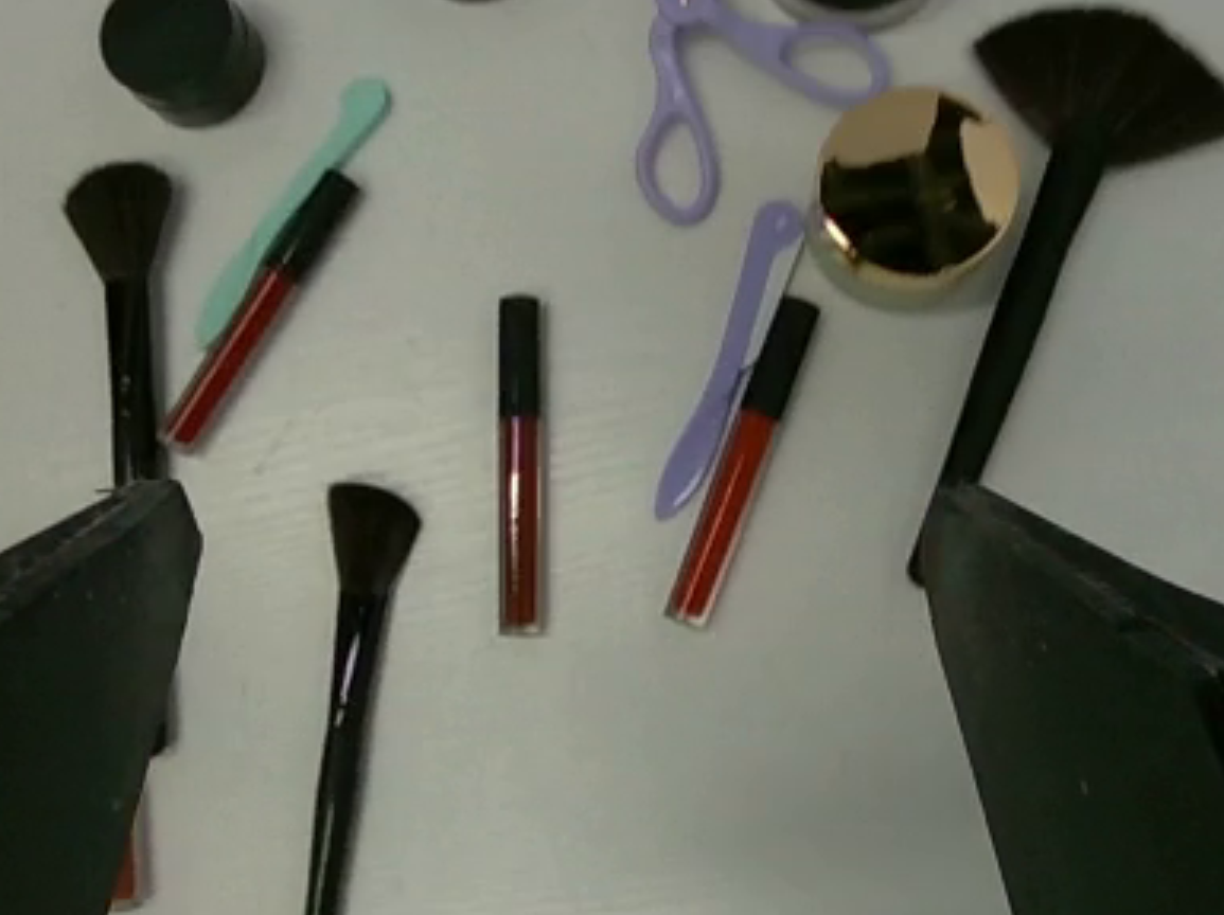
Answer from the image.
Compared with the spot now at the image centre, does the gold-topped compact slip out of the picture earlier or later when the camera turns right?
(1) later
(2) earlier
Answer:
(1)
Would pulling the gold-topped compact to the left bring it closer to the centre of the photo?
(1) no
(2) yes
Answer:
(2)
